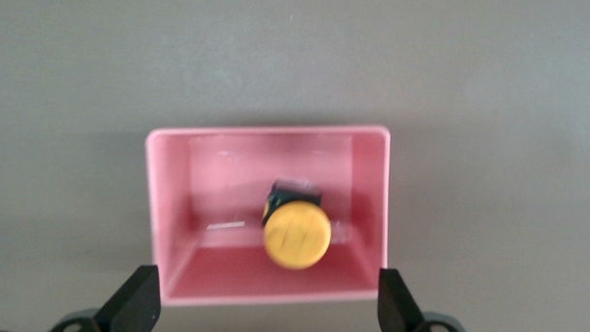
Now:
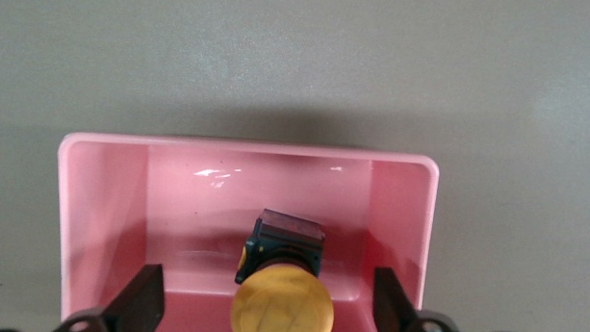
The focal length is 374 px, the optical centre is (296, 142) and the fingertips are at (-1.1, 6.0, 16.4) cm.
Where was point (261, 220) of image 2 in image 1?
[276, 183]
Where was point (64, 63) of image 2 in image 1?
[124, 85]
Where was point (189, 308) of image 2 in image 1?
[228, 256]
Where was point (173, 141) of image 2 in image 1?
[214, 130]
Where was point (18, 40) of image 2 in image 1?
[91, 71]
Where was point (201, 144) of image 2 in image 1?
[232, 131]
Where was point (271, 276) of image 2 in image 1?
[288, 208]
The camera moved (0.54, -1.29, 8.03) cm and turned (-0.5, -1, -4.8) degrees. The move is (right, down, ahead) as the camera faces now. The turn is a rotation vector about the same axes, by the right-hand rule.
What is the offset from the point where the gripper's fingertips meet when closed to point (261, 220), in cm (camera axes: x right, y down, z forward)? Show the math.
Same point in image 1: (276, 183)
Lens distortion: small
Without the rotation = (276, 183) rotated by (0.5, 1, 4.8) degrees = (279, 178)
Parallax in y = 178 − 220 = -42 px
Pixels from centre = 178 − 142 = 36 px
Depth = (focal length × move down − pixels from centre × move ahead) / parallax = (374 × (-1.29) − 36 × 8.03) / (-42) = (-482.46 − 289.08) / (-42) = -771.54 / (-42) = 18.4 cm
Right of the camera = (x − centre x) × depth / focal length = (261 − 296) × 18.4 / 374 = -1.7 cm
Down from the camera = (y − centre y) × depth / focal length = (220 − 142) × 18.4 / 374 = 3.8 cm
From the fingertips = (right, down, depth) − fingertips = (-1.7, 3.8, 18.4) − (-1.1, 6.0, 16.4) = (-0.6, -2.2, 2.0) cm
Would the fingertips close on that exact spot? no
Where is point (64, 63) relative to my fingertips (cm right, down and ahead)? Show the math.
Same point in image 1: (124, 85)
Lens distortion: small
Without the rotation = (124, 85) rotated by (0.5, 1, 4.8) degrees = (137, 68)
Parallax in x = 137 − 64 = 73 px
Pixels from centre = 137 − 296 = -159 px
Depth = (focal length × move right − pixels from centre × move ahead) / parallax = (374 × 0.54 − (-159) × 8.03) / 73 = (201.96 − (-1276.77)) / 73 = 1478.73 / 73 = 20.3 cm
Right of the camera ≈ -12.8 cm
Down from the camera ≈ -4.3 cm
From the fingertips = (right, down, depth) − fingertips = (-12.8, -4.3, 20.3) − (-1.1, 6.0, 16.4) = (-11.7, -10.3, 3.9) cm
Would the fingertips close on that exact spot? no
